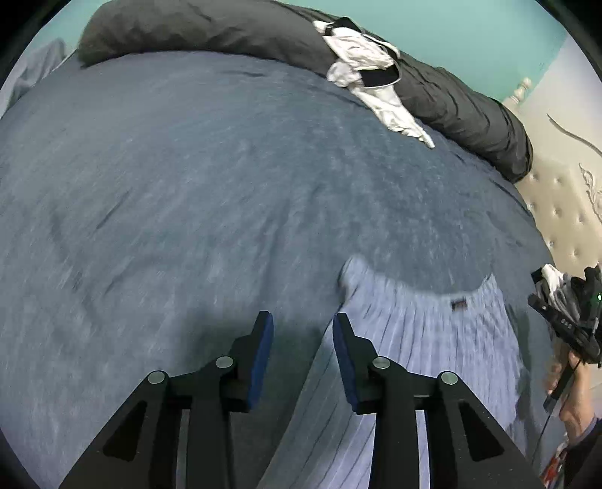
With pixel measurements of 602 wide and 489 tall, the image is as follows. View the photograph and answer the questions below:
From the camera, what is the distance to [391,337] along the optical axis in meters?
0.185

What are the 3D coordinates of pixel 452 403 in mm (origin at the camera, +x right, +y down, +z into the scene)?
(46, 46, 49)

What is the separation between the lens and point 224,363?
0.073 metres

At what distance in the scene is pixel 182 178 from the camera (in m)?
0.188

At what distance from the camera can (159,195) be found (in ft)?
0.564

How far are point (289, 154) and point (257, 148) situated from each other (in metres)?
0.039

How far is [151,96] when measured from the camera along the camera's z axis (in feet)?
0.764

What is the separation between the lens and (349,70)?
0.427m

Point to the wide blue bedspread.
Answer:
[225,180]

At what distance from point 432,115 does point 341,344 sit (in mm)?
766

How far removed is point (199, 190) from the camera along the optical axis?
189 mm

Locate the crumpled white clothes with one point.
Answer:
(370,72)

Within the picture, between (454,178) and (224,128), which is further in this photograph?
(454,178)

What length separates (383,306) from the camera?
0.199 meters

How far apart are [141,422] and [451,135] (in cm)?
92.6

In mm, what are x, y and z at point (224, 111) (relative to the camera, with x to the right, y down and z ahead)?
(-105, -197, 259)

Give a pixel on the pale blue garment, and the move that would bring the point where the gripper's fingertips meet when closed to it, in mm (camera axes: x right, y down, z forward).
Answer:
(425,338), offset (120, 45, 62)

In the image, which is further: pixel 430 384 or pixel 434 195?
pixel 434 195

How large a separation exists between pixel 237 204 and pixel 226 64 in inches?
15.56

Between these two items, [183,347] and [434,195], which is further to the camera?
[434,195]
